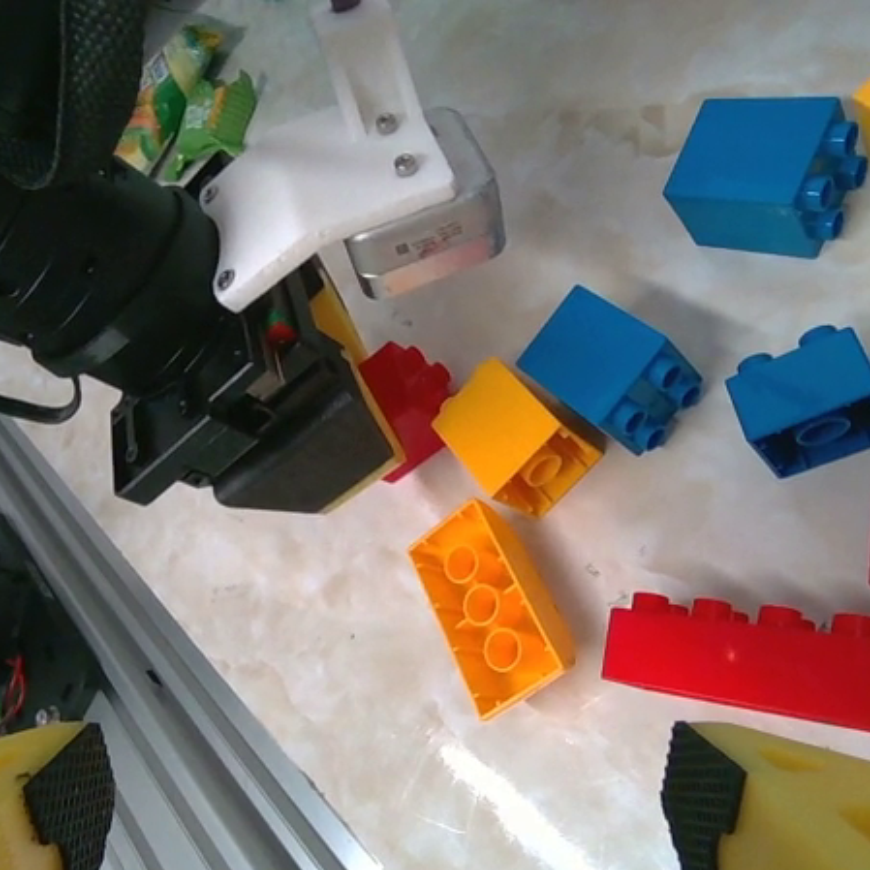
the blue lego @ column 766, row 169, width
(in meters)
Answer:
Best guess: 0.052 meters.
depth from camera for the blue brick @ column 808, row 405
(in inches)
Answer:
Estimated at 7.2 inches.
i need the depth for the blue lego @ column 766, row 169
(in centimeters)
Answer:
20.7 centimeters.
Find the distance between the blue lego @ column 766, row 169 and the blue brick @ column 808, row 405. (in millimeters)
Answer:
The distance is about 71 millimeters.
